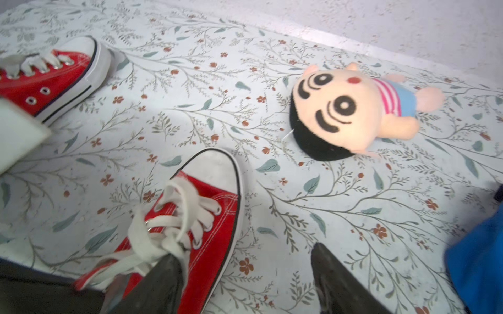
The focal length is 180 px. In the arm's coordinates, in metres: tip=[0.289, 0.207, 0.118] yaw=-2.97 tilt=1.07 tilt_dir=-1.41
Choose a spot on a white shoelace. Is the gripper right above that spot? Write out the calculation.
White shoelace: at (198, 209)
Where the gripper would land: (246, 268)
Gap right in the picture ~ -0.044 m
Gap up in the picture ~ 0.037 m
Picture right, in the arm's axes = (cos(yaw), sin(yaw)) = (cos(-2.97), sin(-2.97)) = (-0.985, -0.171)
Picture up, in the arm's axes = (-sin(yaw), cos(yaw)) = (0.171, -0.985)
Move = gap right * picture right + gap up * picture up = -0.044 * (-0.985, -0.171) + 0.037 * (0.171, -0.985) = (0.050, -0.029) m
New position = tip + move = (0.289, 0.207) + (0.050, -0.029) = (0.339, 0.178) m
Length of the move = sqrt(0.050**2 + (-0.029)**2) = 0.058 m
Lined up (within 0.02 m)? 0.058 >= 0.02, so no
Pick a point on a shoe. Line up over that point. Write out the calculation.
Shoe: at (48, 82)
Where the gripper would land: (246, 268)
Gap right in the picture ~ -0.271 m
Gap up in the picture ~ 0.190 m
Picture right, in the arm's axes = (cos(yaw), sin(yaw)) = (cos(-2.97), sin(-2.97)) = (-0.985, -0.171)
Picture up, in the arm's axes = (-sin(yaw), cos(yaw)) = (0.171, -0.985)
Move = gap right * picture right + gap up * picture up = -0.271 * (-0.985, -0.171) + 0.190 * (0.171, -0.985) = (0.299, -0.141) m
New position = tip + move = (0.289, 0.207) + (0.299, -0.141) = (0.588, 0.066) m
Length of the move = sqrt(0.299**2 + (-0.141)**2) = 0.331 m
Lined up already (within 0.02 m)? 0.331 >= 0.02, so no
